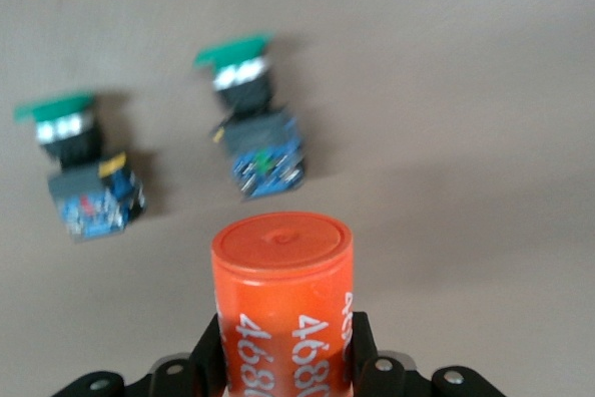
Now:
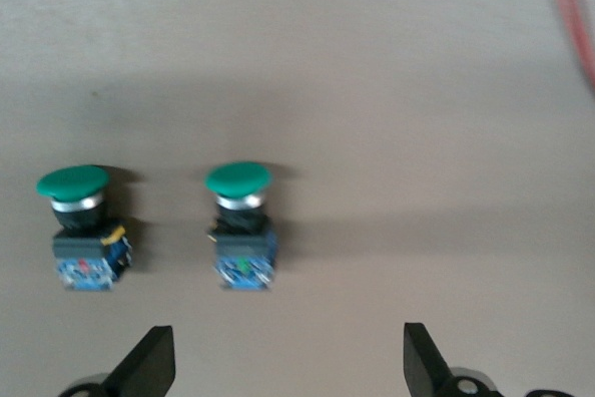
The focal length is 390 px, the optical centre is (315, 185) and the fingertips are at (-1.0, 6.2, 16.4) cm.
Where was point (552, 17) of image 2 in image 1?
out of view
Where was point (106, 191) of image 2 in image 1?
[97, 117]
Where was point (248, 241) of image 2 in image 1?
[261, 125]
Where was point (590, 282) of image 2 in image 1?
out of view
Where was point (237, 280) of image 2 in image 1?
[259, 184]
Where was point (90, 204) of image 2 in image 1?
[78, 128]
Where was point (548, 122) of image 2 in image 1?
out of view
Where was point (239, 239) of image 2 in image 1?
[251, 125]
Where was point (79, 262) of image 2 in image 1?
[82, 202]
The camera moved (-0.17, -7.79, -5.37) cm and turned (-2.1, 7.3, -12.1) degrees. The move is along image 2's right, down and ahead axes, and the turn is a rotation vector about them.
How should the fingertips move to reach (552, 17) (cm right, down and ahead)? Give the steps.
Match in image 1: out of view, so can't triangulate
Estimated depth ≈ 21.4 cm
Right of the camera ≈ 13.2 cm
Down from the camera ≈ -9.4 cm
From the fingertips = (right, down, depth) − fingertips = (13.2, -9.4, 21.4) − (-1.0, 6.2, 16.4) = (14.2, -15.6, 5.0) cm
Between the fingers? no
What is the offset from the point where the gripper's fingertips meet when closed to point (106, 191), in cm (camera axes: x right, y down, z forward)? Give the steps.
Match in image 1: (97, 117)
Lens distortion: small
With the camera's turn undone = (97, 117) rotated by (2.1, -7.3, 12.1) degrees = (47, 42)
Parallax in y = 42 − 191 = -149 px
Pixels from centre = 42 − 185 = -143 px
Depth = (focal length × move down − pixels from centre × move ahead) / parallax = (390 × (-7.79) − (-143) × (-5.37)) / (-149) = (-3038.1 − 767.91) / (-149) = -3806.01 / (-149) = 25.5 cm
Right of the camera ≈ -13.8 cm
Down from the camera ≈ 0.4 cm
From the fingertips = (right, down, depth) − fingertips = (-13.8, 0.4, 25.5) − (-1.0, 6.2, 16.4) = (-12.8, -5.8, 9.1) cm
Between the fingers? no
